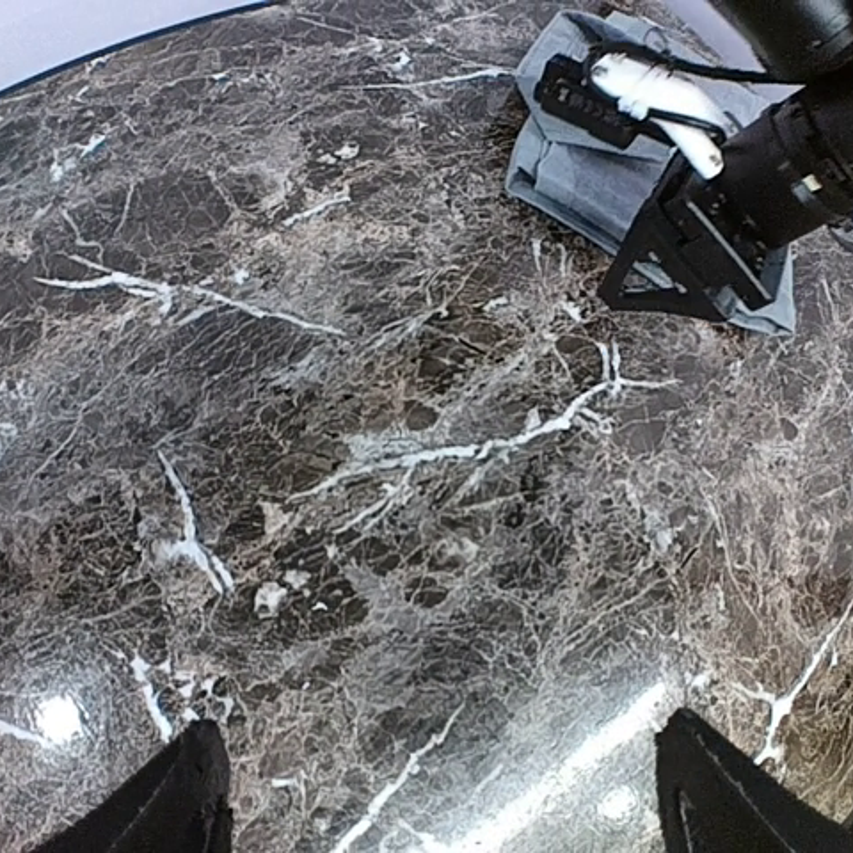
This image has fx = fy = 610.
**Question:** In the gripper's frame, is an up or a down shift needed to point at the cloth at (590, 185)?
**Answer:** up

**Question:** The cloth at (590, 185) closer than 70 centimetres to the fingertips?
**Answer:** yes

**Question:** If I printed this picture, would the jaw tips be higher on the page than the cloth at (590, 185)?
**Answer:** no

